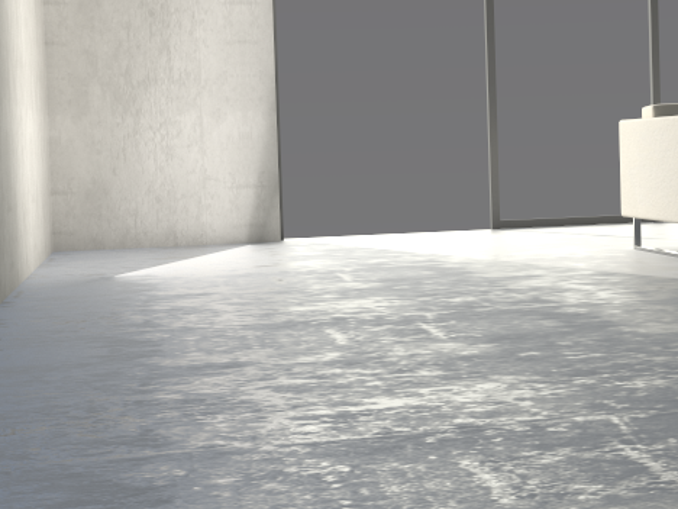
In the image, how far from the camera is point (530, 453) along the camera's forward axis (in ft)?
6.68

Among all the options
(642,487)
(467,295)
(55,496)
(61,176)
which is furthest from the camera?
(61,176)

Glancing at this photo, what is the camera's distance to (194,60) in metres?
7.00

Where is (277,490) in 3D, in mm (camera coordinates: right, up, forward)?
(-87, -340, 1893)

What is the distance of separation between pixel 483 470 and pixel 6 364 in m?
1.60

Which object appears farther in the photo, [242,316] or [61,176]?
[61,176]

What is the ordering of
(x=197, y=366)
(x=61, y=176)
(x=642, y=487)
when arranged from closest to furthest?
(x=642, y=487) < (x=197, y=366) < (x=61, y=176)

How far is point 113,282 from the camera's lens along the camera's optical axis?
5.17 m

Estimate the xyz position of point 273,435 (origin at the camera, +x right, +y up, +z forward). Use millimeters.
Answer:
(-111, -312, 2259)

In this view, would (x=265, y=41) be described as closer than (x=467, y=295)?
No

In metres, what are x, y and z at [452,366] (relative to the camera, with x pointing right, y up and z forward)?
(0.26, -0.25, 2.88)

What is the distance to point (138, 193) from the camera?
7.02 m

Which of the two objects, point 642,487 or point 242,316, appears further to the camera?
point 242,316

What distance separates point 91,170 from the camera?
6974 mm

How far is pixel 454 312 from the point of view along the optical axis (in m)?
3.80

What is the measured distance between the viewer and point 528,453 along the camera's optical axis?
2036 mm

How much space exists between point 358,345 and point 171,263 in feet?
9.38

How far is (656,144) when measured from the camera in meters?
5.30

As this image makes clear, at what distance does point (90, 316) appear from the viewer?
4.07 metres

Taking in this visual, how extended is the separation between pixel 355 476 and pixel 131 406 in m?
0.77

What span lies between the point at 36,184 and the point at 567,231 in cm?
286

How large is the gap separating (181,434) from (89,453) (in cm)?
18

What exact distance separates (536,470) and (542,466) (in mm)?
26
